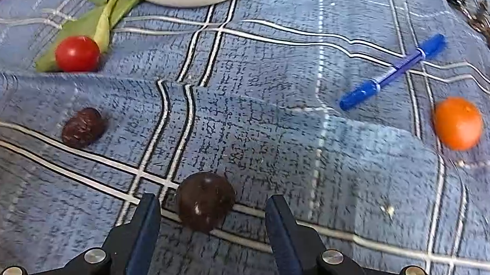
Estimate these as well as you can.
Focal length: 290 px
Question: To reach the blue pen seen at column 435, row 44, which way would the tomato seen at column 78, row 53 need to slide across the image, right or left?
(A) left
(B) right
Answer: B

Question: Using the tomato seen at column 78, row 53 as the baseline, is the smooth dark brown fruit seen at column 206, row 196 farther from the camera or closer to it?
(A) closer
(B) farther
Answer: A

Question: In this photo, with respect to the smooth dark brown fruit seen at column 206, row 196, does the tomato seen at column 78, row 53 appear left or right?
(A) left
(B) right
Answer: A

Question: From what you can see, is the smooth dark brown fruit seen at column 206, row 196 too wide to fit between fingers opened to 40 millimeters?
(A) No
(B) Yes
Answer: A

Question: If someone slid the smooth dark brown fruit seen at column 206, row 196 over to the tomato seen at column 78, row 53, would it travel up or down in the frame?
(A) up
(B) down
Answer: A

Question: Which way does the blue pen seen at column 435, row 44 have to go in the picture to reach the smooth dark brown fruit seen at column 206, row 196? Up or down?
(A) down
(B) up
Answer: A

